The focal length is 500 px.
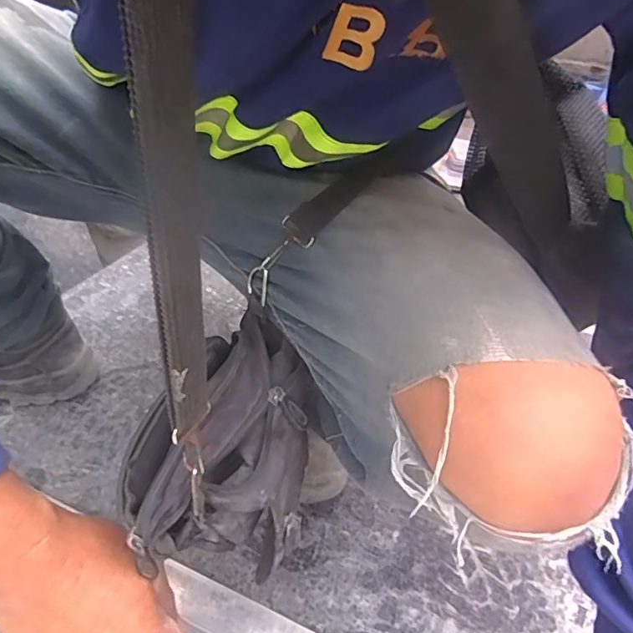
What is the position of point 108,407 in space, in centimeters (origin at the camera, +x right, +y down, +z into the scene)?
(-26.4, 11.5, 64.0)

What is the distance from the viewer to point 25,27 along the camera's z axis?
0.369 metres

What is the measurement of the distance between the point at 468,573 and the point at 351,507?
13.2cm

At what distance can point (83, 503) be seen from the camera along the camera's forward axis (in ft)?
1.738

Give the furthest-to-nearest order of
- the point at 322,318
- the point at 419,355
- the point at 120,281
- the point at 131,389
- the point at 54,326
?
the point at 120,281, the point at 131,389, the point at 54,326, the point at 322,318, the point at 419,355

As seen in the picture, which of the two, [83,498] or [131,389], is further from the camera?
[131,389]

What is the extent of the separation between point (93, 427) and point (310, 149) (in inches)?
18.17

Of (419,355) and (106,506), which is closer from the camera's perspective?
(419,355)

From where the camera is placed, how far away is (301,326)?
332mm

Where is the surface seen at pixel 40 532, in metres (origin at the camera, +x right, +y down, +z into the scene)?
(-0.148, 0.116, 0.271)

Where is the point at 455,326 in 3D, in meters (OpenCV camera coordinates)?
(0.071, 0.005, 0.256)

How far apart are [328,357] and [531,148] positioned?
0.161 meters

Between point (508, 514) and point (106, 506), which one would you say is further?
point (106, 506)

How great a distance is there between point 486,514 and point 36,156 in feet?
1.236

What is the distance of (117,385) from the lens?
2.201ft

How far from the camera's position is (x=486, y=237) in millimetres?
312

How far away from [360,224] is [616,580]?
10.32 inches

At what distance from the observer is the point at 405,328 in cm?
27.0

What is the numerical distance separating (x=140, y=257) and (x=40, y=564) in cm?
72.4

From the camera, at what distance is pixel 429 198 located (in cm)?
35.7

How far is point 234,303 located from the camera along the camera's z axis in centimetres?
84.4

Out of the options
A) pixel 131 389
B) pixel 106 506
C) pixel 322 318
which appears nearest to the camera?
pixel 322 318

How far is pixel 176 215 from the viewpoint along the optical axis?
0.190 meters
